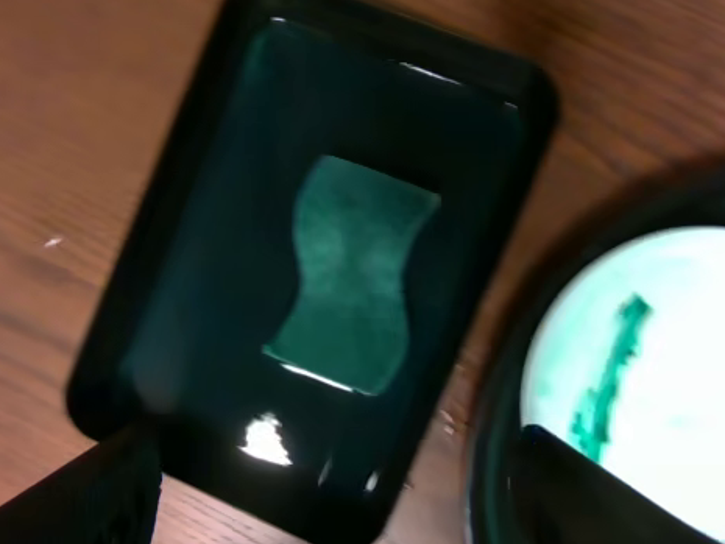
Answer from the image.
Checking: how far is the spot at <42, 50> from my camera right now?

0.310 m.

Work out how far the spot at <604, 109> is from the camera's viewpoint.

0.300 m.

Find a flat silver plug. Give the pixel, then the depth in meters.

I don't see any flat silver plug in this image.

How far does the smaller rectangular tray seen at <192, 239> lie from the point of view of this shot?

0.302 m.

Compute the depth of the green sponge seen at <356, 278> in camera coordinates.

0.276 m.

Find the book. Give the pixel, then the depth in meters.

I can't spot any book.

